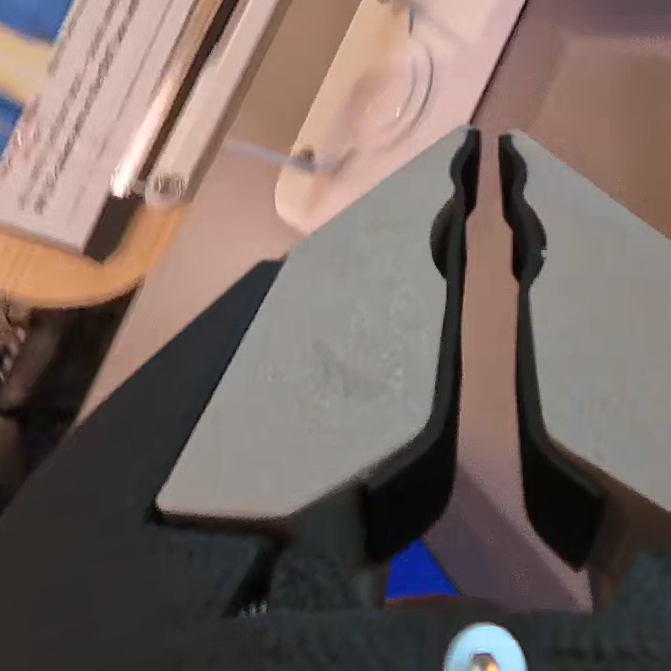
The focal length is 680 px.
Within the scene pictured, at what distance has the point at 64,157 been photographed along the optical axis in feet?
1.085

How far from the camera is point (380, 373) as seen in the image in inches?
3.20

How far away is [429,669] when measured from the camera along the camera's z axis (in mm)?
56

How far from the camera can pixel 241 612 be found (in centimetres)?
6.7

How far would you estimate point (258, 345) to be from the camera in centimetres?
8.8

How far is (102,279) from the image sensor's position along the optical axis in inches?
14.00

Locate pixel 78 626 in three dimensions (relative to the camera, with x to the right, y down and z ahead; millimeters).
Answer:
(-19, 22, 68)

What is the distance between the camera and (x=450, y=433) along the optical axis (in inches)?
3.17

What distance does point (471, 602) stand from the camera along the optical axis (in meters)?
0.340

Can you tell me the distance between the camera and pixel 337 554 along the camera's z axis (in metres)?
0.074
